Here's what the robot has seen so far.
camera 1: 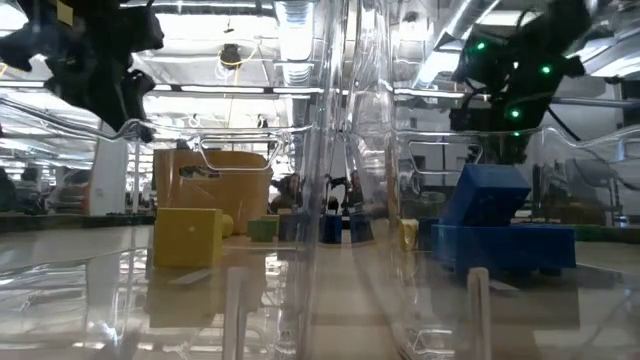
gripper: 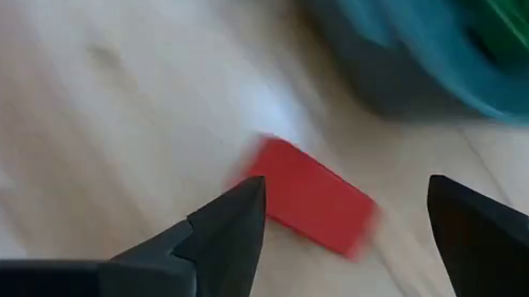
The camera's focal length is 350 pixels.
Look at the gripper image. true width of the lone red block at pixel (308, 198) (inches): 1.1
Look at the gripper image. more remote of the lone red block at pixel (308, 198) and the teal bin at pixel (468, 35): teal bin
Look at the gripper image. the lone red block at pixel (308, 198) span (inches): 2.5
